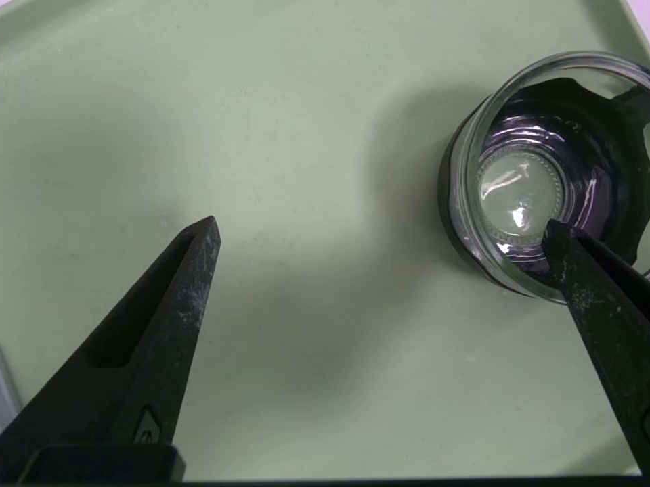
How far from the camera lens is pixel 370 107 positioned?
0.568 feet

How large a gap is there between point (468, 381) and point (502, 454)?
34 millimetres

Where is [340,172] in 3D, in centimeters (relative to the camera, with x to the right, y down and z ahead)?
(0.7, -2.8, 17.3)

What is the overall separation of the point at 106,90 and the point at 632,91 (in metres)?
0.19

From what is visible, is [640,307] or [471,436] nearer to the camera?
[640,307]

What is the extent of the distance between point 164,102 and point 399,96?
92mm

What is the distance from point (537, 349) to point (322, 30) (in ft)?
0.51

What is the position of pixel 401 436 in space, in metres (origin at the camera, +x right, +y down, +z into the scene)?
(0.031, 0.078, 0.173)

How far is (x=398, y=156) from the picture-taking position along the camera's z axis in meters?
0.17

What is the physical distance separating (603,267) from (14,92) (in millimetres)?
208

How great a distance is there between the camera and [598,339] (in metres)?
0.09

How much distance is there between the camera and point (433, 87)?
0.568ft

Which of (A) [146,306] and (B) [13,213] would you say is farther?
(B) [13,213]

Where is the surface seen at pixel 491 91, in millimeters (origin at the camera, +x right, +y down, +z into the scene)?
(68, -62, 173)

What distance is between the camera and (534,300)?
173mm

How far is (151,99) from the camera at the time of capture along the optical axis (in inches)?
6.82

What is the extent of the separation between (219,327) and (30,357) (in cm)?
7.3

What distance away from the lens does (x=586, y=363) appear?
17.3 cm

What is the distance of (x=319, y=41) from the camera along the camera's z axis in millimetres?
173

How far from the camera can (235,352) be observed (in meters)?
0.17

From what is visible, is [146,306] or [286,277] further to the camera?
[286,277]
